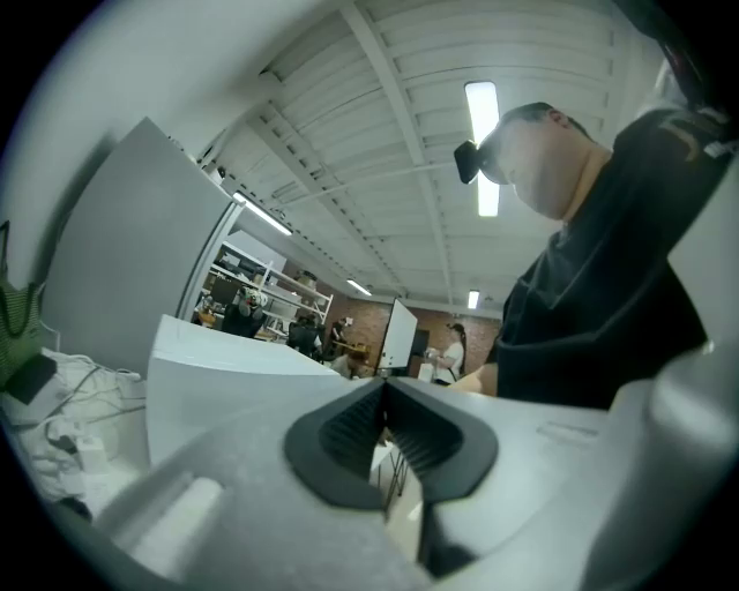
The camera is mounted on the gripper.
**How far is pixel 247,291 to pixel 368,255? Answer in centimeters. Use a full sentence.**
The straight-line distance between pixel 247,291 and pixel 368,255 is 221.6 centimeters.

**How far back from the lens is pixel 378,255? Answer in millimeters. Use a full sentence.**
Pixel 378,255 appears at a camera distance of 3643 millimeters.

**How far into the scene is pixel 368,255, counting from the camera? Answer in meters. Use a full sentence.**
Pixel 368,255 lies at roughly 3.309 meters from the camera.

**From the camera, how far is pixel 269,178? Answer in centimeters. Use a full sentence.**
From the lens, pixel 269,178 is about 208.9 centimeters away.

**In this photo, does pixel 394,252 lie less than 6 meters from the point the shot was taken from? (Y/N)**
Y

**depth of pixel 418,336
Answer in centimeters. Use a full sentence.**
The estimated depth of pixel 418,336 from the camera is 388.1 centimeters.

